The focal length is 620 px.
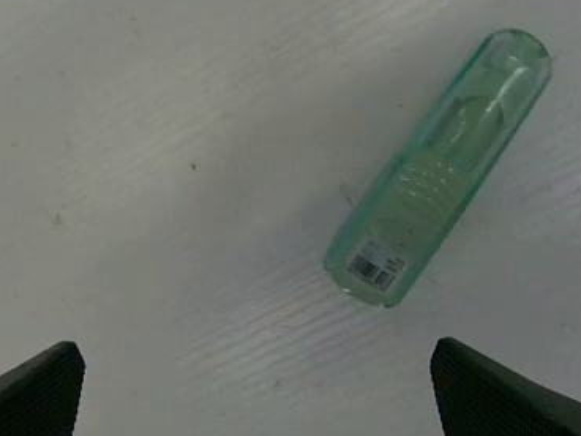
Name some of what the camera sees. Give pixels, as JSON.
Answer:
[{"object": "clear green capsule", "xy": [438, 166]}]

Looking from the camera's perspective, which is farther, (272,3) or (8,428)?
(272,3)

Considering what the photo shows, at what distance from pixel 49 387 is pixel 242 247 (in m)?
0.091

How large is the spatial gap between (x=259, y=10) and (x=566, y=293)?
123 mm

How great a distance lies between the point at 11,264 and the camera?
0.222m

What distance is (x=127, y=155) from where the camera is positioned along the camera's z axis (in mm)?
203

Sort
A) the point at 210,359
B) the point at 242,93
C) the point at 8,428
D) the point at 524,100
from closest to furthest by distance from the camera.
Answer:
the point at 8,428, the point at 524,100, the point at 242,93, the point at 210,359

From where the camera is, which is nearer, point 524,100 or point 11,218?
point 524,100

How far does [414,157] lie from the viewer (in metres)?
0.175

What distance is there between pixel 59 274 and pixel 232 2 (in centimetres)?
11.1

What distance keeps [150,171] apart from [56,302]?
6.4 centimetres

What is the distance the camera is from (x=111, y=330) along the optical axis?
22.1 centimetres

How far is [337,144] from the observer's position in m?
0.189

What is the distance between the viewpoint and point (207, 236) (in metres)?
0.205

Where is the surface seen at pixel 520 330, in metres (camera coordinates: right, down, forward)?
(0.071, 0.035, 0.192)

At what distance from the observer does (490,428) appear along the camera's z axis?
112 mm

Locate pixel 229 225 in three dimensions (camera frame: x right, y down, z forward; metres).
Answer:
(-0.020, 0.003, 0.202)

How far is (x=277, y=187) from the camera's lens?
0.196 metres
